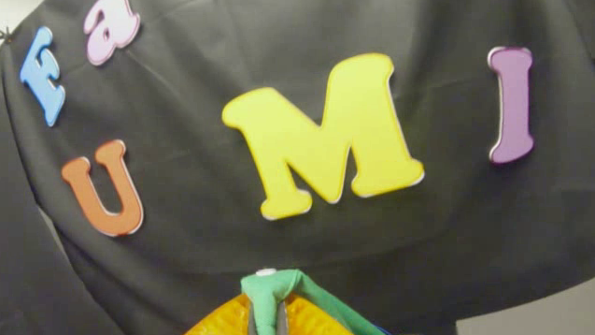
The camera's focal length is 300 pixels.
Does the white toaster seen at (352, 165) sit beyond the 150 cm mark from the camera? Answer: Not in this picture
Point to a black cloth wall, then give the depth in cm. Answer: (412, 225), 63.5 cm
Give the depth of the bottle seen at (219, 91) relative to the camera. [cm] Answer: Can't see any bottle
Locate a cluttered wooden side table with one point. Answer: Can't see any cluttered wooden side table
